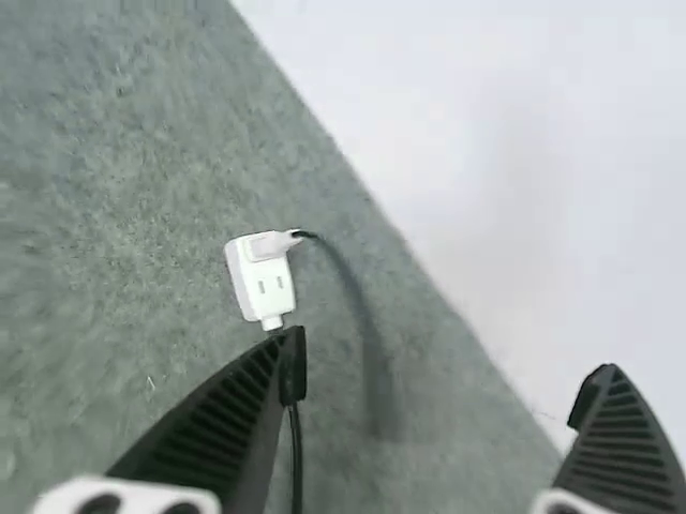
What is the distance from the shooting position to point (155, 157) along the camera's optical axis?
0.903 feet

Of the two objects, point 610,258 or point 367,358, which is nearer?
point 610,258

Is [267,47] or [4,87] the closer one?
[4,87]

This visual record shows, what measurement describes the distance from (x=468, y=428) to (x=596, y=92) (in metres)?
0.253

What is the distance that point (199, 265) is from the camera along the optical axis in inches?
10.97

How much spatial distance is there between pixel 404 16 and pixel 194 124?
0.137 meters

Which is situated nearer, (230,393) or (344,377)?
(230,393)

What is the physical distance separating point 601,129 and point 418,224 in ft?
0.475

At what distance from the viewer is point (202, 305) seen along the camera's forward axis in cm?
27.5

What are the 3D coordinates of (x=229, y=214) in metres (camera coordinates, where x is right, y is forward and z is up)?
(-0.075, 0.294, 0.026)

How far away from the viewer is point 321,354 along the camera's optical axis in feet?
1.024

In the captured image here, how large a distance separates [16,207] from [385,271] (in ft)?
0.736

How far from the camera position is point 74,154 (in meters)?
0.252

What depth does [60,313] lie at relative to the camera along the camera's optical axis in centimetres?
23.6

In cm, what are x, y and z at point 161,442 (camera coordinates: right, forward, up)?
(-3.3, 8.3, -3.2)

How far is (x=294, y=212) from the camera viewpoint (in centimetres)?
32.0

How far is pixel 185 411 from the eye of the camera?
9.1cm

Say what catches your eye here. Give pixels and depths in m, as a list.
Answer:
- white wall [515,129]: 0.273 m
